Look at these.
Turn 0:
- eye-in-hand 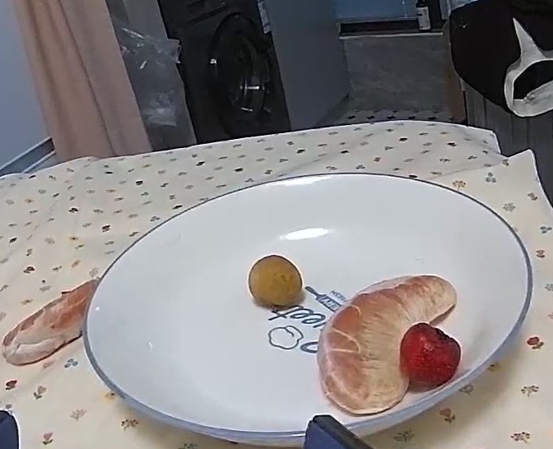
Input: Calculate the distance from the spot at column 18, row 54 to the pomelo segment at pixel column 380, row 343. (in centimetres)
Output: 121.0 cm
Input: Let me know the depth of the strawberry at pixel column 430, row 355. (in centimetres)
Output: 23.0 cm
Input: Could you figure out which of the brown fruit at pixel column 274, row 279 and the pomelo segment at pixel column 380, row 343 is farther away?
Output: the brown fruit
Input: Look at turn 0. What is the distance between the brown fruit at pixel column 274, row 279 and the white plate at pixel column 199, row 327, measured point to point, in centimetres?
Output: 4.6 cm
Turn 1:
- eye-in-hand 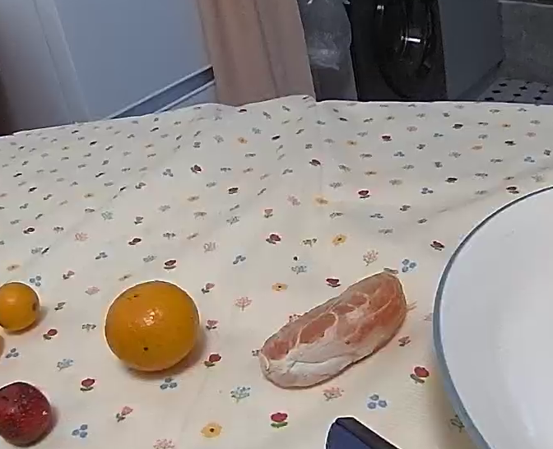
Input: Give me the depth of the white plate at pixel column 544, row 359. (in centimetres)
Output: 22.0 cm
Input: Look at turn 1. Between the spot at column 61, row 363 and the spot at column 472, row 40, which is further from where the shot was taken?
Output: the spot at column 472, row 40
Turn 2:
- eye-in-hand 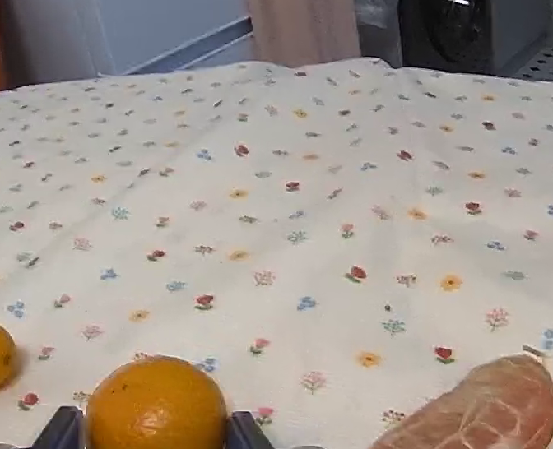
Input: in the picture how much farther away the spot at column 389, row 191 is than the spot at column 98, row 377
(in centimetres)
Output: 6.6 cm
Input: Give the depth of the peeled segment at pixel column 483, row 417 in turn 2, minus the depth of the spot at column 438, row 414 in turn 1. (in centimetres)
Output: -6.3 cm
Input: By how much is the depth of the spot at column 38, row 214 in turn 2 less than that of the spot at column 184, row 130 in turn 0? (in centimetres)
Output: 143.9 cm
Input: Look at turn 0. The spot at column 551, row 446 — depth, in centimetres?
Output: 21.3 cm
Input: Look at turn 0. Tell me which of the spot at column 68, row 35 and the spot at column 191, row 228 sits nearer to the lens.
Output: the spot at column 191, row 228
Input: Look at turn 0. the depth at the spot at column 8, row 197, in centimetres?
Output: 53.6 cm
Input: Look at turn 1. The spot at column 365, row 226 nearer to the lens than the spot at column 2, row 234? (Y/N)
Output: Y
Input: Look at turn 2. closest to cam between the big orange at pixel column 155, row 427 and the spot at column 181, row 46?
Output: the big orange at pixel column 155, row 427
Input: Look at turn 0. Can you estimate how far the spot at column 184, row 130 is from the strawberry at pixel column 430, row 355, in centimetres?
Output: 157.7 cm
